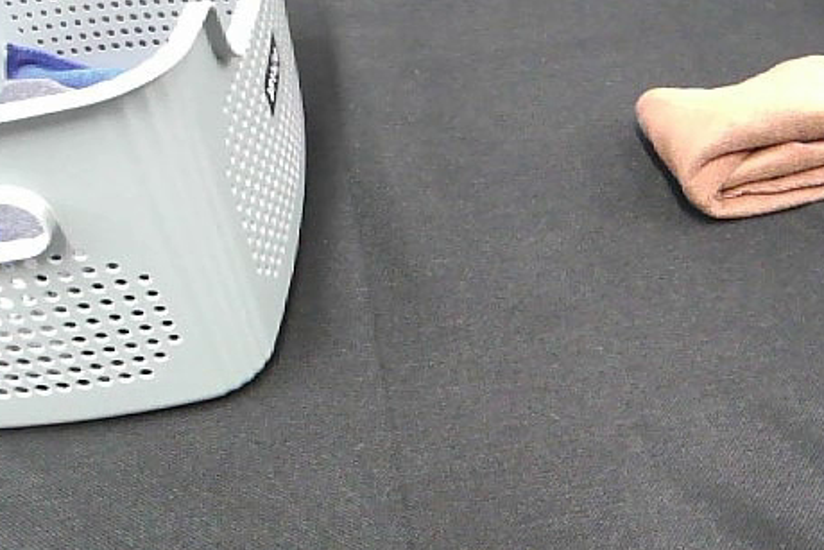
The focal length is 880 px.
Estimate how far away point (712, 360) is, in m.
0.468
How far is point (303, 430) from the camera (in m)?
0.451
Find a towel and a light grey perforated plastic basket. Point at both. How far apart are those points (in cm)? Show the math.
Towel: pixel (798, 131), depth: about 51.9 cm
Light grey perforated plastic basket: pixel (115, 232), depth: about 36.7 cm
Gap in the image plane: about 34.5 cm
Depth gap = 51.9 - 36.7 = 15.2 cm
Straight-line distance = sqrt(gap in the image plane^2 + depth gap^2) = sqrt(34.5^2 + 15.2^2) = 37.7 cm
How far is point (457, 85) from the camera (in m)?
0.653
